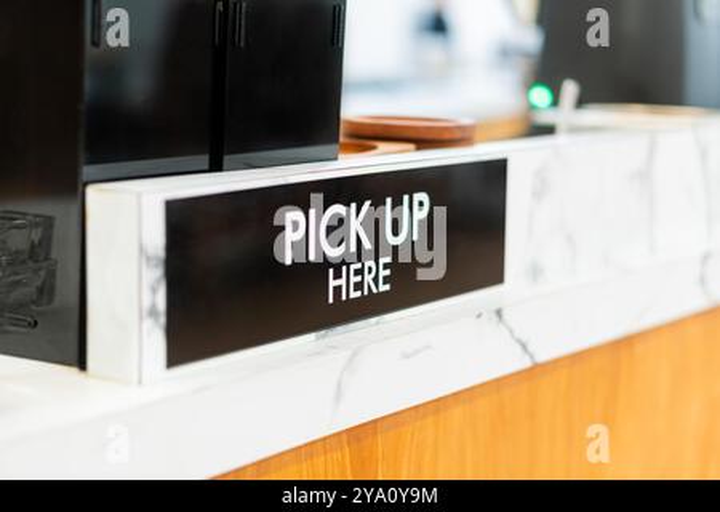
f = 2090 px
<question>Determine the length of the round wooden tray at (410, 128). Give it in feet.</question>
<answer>0.6</answer>
